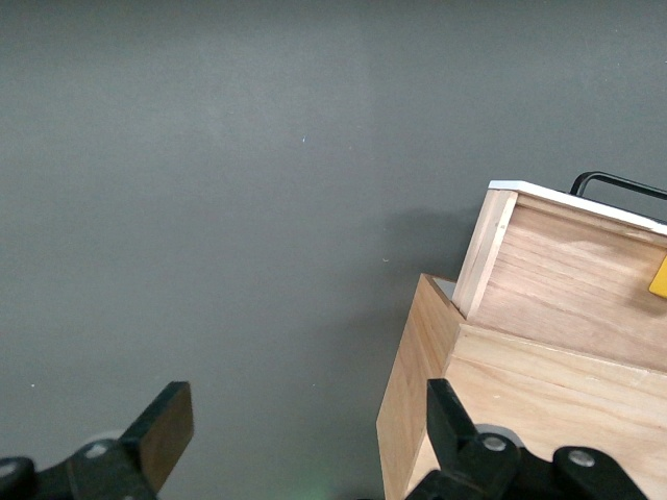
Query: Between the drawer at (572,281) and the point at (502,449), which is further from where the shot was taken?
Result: the drawer at (572,281)
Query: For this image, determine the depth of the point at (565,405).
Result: about 15.8 in
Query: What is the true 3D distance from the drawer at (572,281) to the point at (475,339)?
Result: about 5.9 in
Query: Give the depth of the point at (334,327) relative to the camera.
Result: about 24.3 in
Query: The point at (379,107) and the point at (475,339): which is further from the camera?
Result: the point at (379,107)
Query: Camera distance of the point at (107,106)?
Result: about 21.8 in
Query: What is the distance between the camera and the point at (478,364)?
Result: about 15.5 in
